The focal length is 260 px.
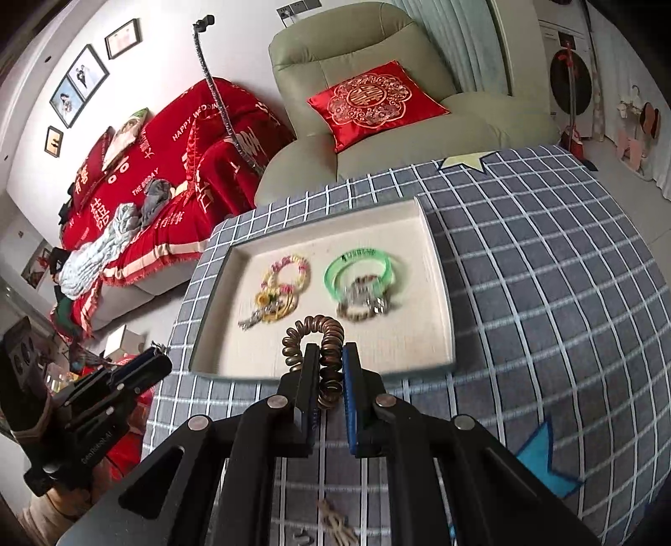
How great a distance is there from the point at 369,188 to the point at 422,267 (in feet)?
0.635

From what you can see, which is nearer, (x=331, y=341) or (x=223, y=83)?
(x=331, y=341)

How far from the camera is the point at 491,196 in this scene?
0.291 metres

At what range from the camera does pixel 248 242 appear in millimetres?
385

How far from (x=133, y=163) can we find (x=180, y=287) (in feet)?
3.106

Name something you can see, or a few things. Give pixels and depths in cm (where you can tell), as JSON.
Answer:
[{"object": "green bangle", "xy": [360, 269]}, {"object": "tray", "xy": [431, 251], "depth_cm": 26.3}, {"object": "grey checked tablecloth", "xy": [545, 273], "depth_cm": 20.4}, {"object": "brownish bracelet", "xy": [362, 304]}, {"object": "bronze coiled spiral bracelet", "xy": [312, 330]}]

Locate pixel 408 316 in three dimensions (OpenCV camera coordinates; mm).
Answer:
(79, 29, 246)

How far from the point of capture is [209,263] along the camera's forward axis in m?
0.453

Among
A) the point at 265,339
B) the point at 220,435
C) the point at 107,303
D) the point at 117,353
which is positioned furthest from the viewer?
the point at 107,303

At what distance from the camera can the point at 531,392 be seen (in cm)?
15.6

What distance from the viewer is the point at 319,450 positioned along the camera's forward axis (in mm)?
203

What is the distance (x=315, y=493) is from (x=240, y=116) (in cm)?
150.0

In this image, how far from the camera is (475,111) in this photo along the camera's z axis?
591 mm

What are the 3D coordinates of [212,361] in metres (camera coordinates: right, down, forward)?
(-0.153, 0.098, 0.308)

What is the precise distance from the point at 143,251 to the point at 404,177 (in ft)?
4.167

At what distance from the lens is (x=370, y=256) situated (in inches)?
11.79

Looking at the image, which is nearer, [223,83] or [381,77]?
[381,77]

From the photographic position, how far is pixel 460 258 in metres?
0.260
